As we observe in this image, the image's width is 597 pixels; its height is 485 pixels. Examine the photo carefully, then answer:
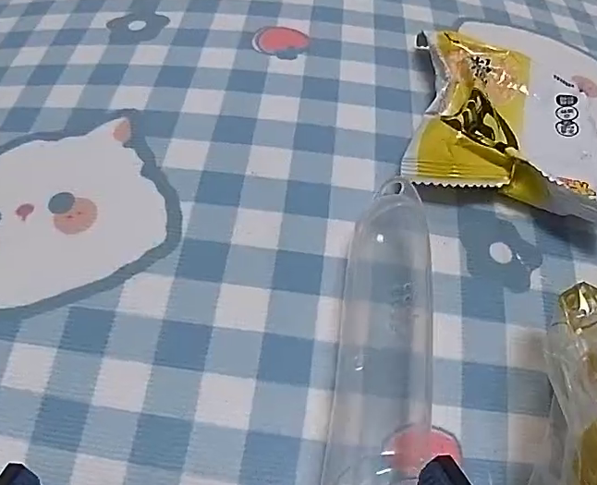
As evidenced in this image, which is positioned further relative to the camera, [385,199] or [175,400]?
[385,199]

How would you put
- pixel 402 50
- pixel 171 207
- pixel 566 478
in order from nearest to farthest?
pixel 566 478
pixel 171 207
pixel 402 50

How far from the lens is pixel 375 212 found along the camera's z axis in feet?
0.627

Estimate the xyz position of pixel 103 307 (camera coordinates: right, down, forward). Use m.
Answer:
(-0.058, 0.019, 0.164)

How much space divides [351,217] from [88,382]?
0.099 metres

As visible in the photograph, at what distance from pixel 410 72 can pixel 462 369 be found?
13.5 cm

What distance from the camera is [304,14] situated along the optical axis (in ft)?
0.851

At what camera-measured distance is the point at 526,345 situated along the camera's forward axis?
166 millimetres

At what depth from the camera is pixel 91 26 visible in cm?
25.0

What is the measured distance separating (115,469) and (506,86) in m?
0.203

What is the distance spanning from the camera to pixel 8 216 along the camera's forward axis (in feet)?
0.596

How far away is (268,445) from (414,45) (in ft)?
0.625

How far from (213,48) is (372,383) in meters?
0.161

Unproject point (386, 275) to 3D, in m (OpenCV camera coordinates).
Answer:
(0.028, 0.010, 0.176)

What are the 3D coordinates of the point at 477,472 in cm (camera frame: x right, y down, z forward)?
(5.1, 6.1, 14.2)

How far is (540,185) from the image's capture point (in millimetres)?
185

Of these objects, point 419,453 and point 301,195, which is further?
point 301,195

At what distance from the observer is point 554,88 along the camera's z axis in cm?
22.6

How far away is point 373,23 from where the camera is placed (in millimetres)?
258

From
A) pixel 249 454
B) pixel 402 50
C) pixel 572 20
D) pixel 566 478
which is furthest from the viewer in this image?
pixel 572 20

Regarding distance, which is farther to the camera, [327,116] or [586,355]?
[327,116]

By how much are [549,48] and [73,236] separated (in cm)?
24.4

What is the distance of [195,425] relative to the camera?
0.145m
